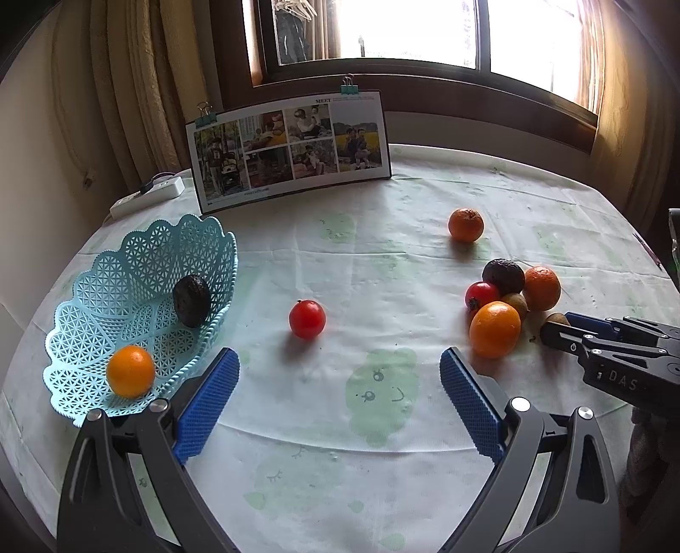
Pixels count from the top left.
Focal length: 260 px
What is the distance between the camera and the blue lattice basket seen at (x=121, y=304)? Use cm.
20.6 centimetres.

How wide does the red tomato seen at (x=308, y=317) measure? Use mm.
25 millimetres.

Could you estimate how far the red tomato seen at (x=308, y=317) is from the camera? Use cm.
17.6 centimetres.

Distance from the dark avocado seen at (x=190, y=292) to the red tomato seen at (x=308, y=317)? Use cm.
9.8 centimetres.

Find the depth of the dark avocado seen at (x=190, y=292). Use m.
0.182 metres.

